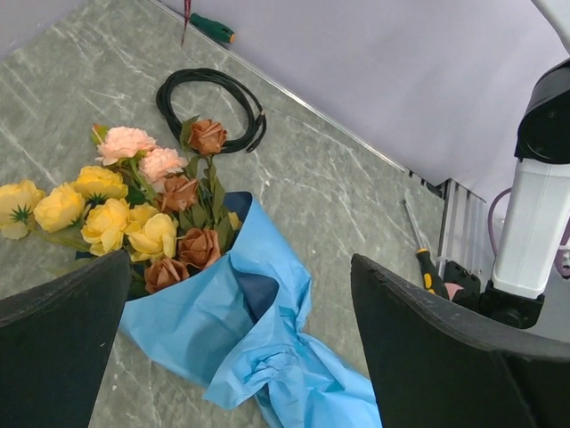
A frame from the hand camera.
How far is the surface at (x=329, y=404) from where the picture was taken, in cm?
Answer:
I'd estimate 43.6 cm.
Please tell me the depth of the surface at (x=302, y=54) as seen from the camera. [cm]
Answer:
About 68.7 cm.
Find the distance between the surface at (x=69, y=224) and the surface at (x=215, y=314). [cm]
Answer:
Just about 18.1 cm.
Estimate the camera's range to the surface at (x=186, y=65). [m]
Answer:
Estimated at 0.611 m.
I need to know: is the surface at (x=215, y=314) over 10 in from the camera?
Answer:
yes
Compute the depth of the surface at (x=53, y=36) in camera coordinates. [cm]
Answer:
Estimated at 52.2 cm.
